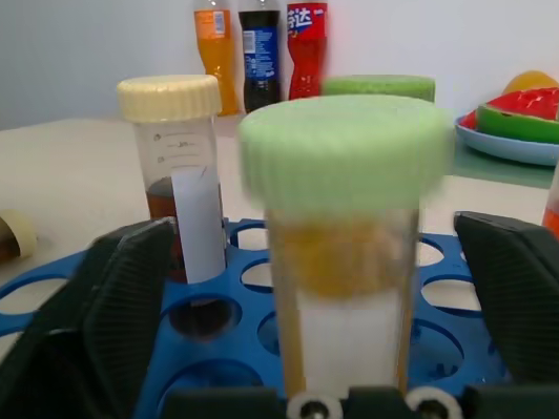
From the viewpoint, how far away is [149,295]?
83 millimetres

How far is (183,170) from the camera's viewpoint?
0.496ft

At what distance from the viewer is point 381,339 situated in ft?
0.260

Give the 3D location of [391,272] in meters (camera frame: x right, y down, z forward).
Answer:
(0.019, 0.011, 0.071)

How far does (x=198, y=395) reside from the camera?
5.3 cm

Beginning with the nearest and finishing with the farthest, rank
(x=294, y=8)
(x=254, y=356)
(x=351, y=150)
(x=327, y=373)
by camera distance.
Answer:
(x=351, y=150) < (x=327, y=373) < (x=254, y=356) < (x=294, y=8)

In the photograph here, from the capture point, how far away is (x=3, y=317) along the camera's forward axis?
14.3 cm

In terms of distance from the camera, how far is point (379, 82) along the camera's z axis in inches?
5.23

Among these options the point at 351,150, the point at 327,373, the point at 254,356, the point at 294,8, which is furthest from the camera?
the point at 294,8

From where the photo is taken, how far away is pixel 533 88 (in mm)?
523

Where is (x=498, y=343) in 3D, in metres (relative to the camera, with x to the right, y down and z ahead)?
(0.043, 0.026, 0.081)

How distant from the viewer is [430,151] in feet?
0.201

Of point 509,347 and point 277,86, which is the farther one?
point 277,86

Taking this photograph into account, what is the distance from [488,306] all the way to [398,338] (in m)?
0.021

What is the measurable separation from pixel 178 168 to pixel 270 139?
9.4 cm

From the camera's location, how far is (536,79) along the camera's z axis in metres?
0.531

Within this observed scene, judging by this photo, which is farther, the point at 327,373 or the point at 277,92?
the point at 277,92

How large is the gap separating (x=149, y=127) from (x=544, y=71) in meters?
0.592

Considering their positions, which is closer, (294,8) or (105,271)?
(105,271)

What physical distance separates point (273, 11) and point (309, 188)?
2.343 ft

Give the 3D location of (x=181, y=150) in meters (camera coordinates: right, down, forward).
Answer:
(-0.034, -0.021, 0.148)

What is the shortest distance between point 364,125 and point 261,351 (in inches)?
3.44

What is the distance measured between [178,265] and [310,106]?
10.6cm
